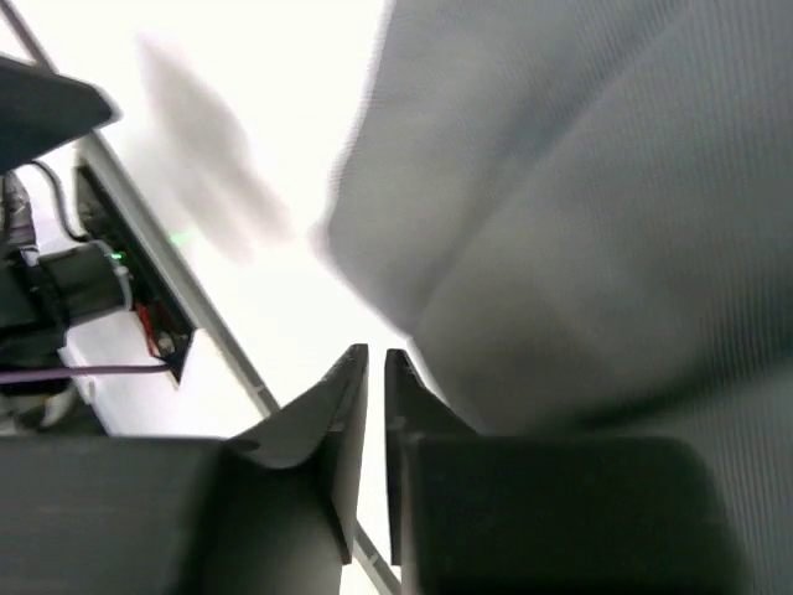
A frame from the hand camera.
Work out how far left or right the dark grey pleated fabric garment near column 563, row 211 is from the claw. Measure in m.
0.06 m to the right

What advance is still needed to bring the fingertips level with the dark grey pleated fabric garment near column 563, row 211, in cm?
Approximately 4 cm

